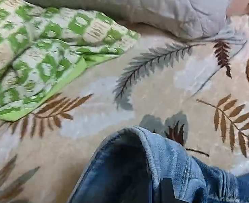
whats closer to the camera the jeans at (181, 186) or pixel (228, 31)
The jeans at (181, 186).

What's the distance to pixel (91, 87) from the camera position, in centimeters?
37.3 centimeters.

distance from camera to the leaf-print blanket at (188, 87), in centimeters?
37.1 centimeters.

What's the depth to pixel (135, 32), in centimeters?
45.9 centimeters.

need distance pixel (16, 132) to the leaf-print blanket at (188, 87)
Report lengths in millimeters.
312 millimeters.

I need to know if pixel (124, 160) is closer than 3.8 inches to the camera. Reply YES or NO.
NO.

